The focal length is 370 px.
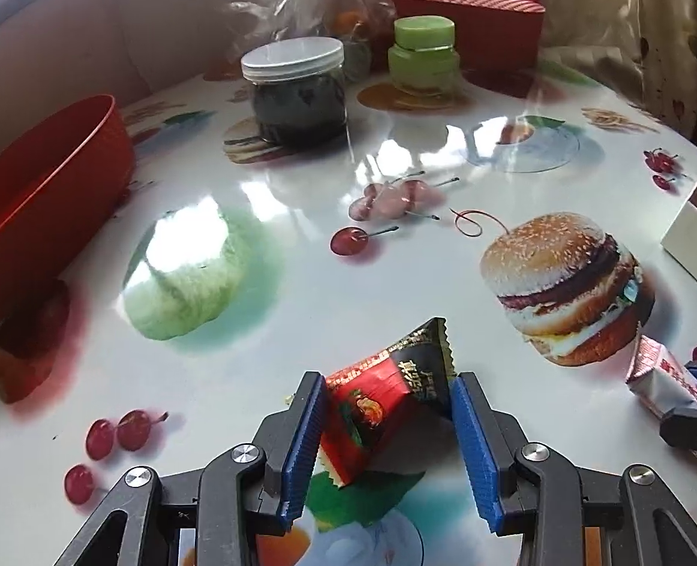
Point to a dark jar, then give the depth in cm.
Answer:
[299, 91], 21.7 cm

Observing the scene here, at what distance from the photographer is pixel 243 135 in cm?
25.6

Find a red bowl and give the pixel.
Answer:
[29,211]

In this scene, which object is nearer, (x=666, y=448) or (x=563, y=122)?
(x=666, y=448)

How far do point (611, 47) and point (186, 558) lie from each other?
837 millimetres

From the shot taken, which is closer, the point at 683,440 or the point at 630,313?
the point at 683,440

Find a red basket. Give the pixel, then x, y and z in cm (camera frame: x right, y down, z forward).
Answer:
(467, 19), at (10.9, -26.2, 28.2)

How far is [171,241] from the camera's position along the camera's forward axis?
0.191 metres

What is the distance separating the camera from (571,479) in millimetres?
60

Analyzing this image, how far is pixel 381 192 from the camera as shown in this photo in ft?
0.659

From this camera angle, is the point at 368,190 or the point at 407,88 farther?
the point at 407,88

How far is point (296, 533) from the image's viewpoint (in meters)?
0.103

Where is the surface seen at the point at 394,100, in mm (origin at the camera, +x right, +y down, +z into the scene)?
(35, -149, 274)

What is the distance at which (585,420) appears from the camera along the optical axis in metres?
0.115

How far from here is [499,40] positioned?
0.973 ft

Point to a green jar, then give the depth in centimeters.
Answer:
[425, 55], 25.2 centimeters

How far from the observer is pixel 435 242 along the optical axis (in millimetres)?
175

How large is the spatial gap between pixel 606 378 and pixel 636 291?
59 millimetres

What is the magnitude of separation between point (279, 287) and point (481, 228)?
10.5cm

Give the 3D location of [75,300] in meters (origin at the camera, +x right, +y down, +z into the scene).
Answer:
(-0.161, 0.009, 0.172)
